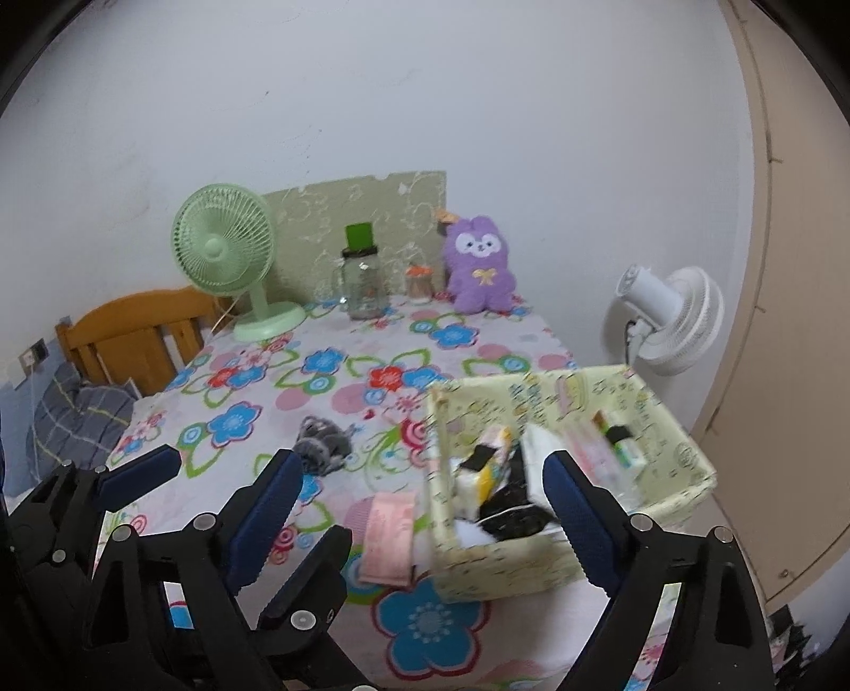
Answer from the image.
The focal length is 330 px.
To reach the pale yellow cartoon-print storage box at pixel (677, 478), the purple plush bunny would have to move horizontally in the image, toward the right.
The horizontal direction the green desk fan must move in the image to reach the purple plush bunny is right.
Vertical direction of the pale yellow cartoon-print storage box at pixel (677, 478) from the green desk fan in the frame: down
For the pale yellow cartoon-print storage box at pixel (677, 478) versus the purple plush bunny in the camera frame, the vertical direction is down.
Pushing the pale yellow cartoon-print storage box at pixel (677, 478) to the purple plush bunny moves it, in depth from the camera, farther
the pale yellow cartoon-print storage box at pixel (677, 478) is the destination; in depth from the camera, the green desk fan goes closer
